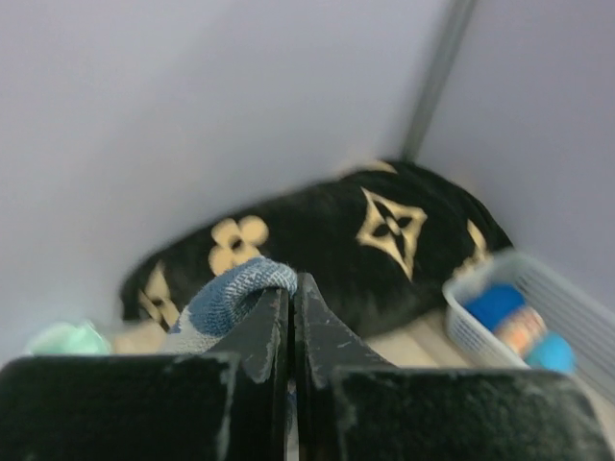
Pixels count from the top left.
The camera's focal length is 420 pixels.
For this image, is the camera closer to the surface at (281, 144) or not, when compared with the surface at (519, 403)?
no
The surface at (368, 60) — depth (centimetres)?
71.1 cm
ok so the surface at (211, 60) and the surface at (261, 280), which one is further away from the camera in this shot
the surface at (211, 60)
